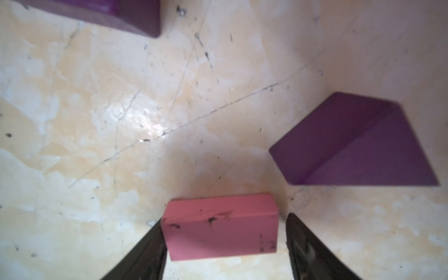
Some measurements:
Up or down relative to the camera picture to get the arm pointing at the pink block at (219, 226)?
up

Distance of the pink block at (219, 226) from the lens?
77 mm

